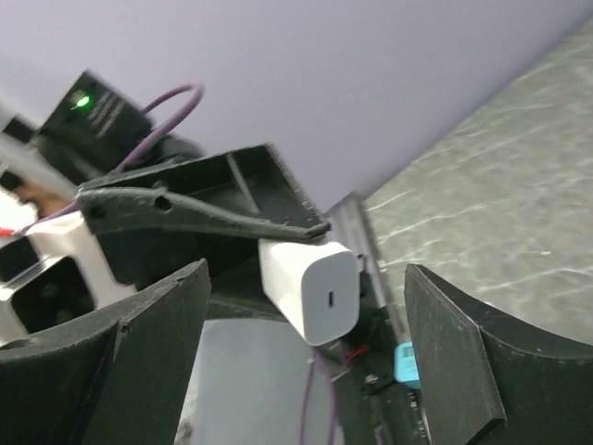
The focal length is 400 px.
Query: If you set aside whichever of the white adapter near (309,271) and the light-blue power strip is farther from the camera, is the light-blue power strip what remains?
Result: no
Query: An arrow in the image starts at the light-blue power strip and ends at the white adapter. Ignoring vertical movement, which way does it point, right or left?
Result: left
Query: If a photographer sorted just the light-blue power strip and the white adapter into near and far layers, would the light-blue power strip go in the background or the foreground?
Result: the background
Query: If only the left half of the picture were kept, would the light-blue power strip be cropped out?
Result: yes
